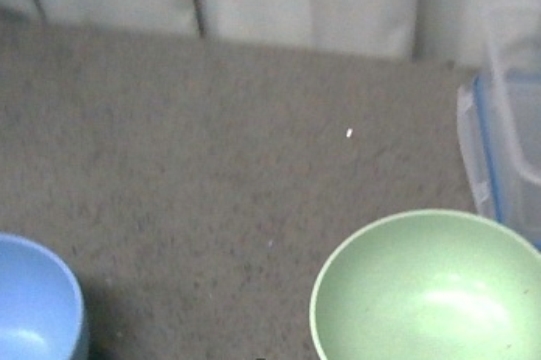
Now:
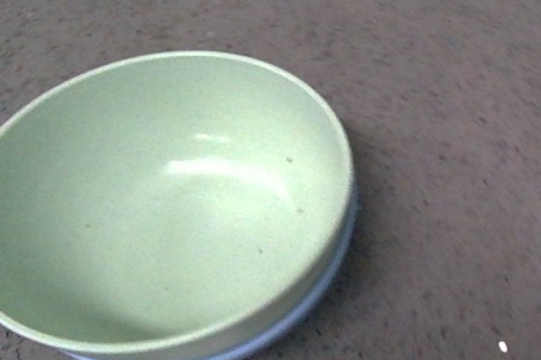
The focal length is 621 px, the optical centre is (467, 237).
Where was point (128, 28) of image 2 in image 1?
out of view
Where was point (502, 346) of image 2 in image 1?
out of view
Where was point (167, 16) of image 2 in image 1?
out of view
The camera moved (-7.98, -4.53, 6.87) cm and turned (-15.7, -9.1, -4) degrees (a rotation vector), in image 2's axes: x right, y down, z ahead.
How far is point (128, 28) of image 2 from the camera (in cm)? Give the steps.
Match in image 1: out of view, so can't triangulate
Depth by eye ≈ 35.6 cm
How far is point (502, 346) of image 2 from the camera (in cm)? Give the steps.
Match in image 1: out of view, so can't triangulate
Depth by eye ≈ 27.8 cm
